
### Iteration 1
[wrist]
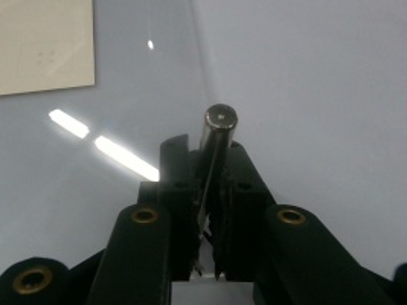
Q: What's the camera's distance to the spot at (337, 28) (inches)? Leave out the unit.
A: 7.7

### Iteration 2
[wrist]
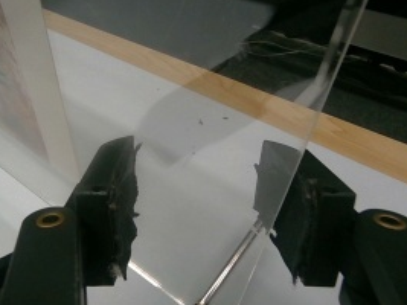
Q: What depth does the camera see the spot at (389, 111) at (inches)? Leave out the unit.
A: 63.9
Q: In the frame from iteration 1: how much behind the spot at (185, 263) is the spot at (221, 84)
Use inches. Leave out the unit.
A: 3.3
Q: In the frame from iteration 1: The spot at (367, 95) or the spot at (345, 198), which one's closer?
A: spot at (345, 198)
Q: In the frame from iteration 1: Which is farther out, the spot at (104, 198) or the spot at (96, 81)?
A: spot at (96, 81)
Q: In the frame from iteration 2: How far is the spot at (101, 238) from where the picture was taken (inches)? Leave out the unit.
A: 2.9
